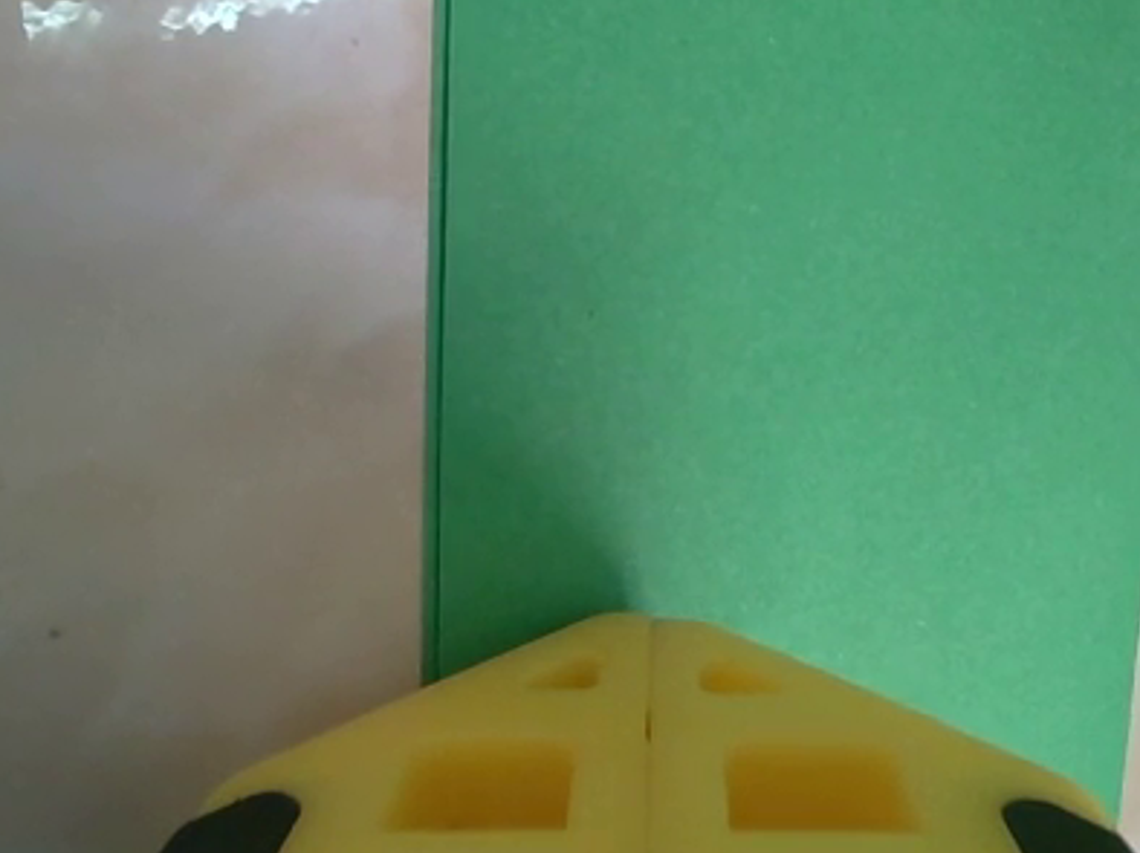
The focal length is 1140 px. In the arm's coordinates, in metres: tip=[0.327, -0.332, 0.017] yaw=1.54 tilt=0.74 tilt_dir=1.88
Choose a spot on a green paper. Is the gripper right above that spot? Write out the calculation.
Green paper: pixel (808, 134)
Going straight down, the gripper lands at: (632, 664)
Gap right in the picture ≈ 0.019 m
Gap up in the picture ≈ 0.043 m
Picture right, in the arm's axes = (cos(yaw), sin(yaw)) = (cos(1.54), sin(1.54)) = (0.031, 1.000)
Picture up, in the arm's axes = (-sin(yaw), cos(yaw)) = (-1.000, 0.031)
Move = gap right × picture right + gap up × picture up = 0.019 × (0.031, 1.000) + 0.043 × (-1.000, 0.031) = (-0.042, 0.020) m
Target = tip + move = (0.327, -0.332) + (-0.042, 0.020) = (0.285, -0.312) m
Length of the move = √((-0.042)² + 0.020²) = 0.047 m
Lined up (within 0.02 m)? 0.047 ≥ 0.02, so no
